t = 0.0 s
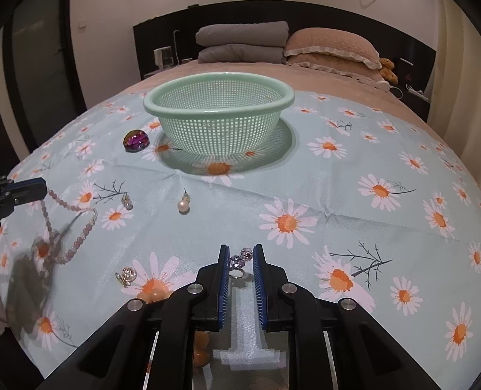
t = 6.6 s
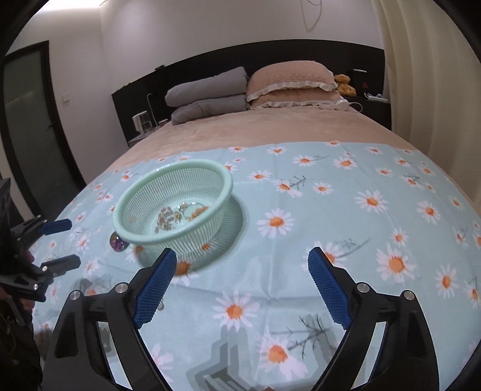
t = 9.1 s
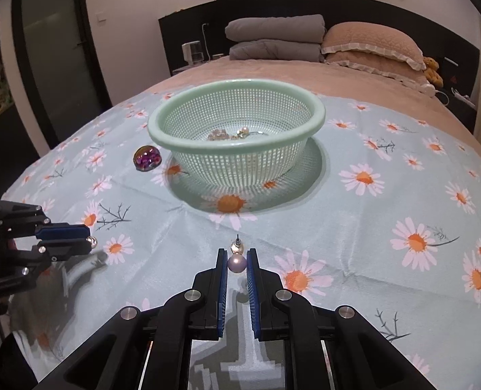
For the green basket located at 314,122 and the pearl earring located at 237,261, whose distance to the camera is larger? green basket
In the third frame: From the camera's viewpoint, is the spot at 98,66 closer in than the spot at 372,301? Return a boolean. False
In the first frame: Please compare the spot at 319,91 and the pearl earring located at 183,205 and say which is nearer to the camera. pearl earring located at 183,205
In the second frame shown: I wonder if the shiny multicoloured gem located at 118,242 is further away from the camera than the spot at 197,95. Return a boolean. False
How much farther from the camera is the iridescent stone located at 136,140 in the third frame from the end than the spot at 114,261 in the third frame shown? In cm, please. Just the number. 9.5
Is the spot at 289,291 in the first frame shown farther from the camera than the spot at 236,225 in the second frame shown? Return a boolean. False
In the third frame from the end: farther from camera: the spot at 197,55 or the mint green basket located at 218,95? spot at 197,55
